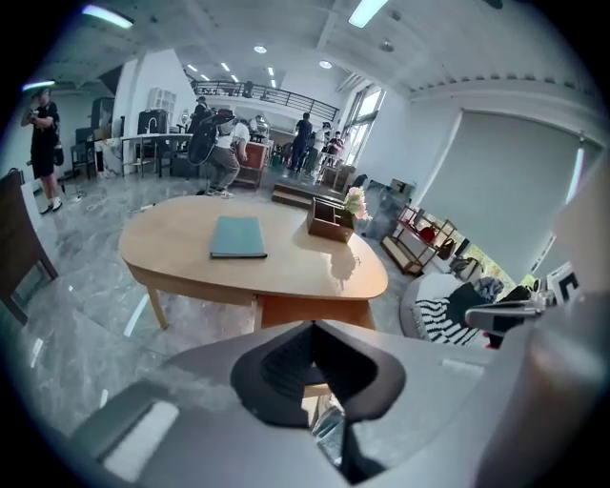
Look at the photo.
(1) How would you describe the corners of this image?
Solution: Dark, with heavy vignetting
(2) Compute the depth of the table at (286, 256) in camera coordinates.
Solution: I'd say 42 cm.
(3) What depth does the camera see pixel (299, 172) at?
Solution: 369 cm or so.
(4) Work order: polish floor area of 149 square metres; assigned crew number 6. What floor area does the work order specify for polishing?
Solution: The work order specifies a floor area of 149 square metres.
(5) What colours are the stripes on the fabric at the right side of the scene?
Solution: Black and white
(6) please estimate depth for pixel (320, 154)
Solution: Somewhere near 335 cm.
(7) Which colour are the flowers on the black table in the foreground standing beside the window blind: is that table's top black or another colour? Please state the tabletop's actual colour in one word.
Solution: Tan
